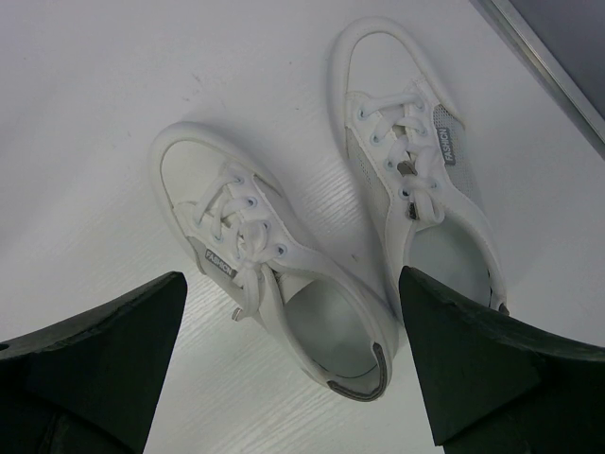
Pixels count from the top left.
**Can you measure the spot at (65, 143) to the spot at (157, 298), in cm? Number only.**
27.3

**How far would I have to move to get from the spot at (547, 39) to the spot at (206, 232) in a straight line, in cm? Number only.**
30.1

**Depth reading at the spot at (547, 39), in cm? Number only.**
29.1

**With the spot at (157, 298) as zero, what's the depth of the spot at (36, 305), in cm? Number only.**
20.1

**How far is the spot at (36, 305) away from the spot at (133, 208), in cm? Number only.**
12.3

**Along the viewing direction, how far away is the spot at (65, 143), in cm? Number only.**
32.0

